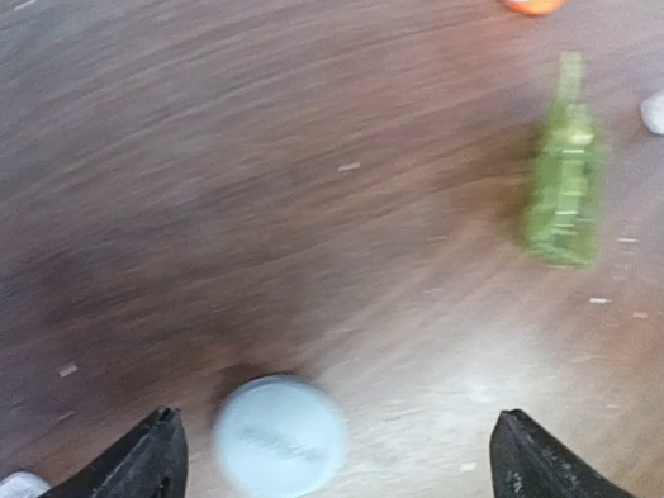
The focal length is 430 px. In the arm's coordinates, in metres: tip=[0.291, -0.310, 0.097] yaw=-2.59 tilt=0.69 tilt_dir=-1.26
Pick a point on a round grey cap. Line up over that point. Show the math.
Round grey cap: pixel (280, 432)
Going straight down, the gripper lands at: (305, 390)
Offset right in the image ≈ -0.010 m
Offset up in the image ≈ -0.017 m
Image right, in the arm's axes = (cos(yaw), sin(yaw)) = (cos(-2.59), sin(-2.59)) = (-0.852, -0.524)
Image up, in the arm's axes = (-sin(yaw), cos(yaw)) = (0.524, -0.852)
Move = offset right · image right + offset up · image up = -0.010 · (-0.852, -0.524) + (-0.017) · (0.524, -0.852) = (0.000, 0.020) m
Target = tip + move = (0.291, -0.310) + (0.000, 0.020) = (0.291, -0.290) m
Length of the move = √(0.000² + 0.020²) = 0.02000 m
Lined up to begin with (within 0.02 m)? 0.02000 ≥ 0.02, so no
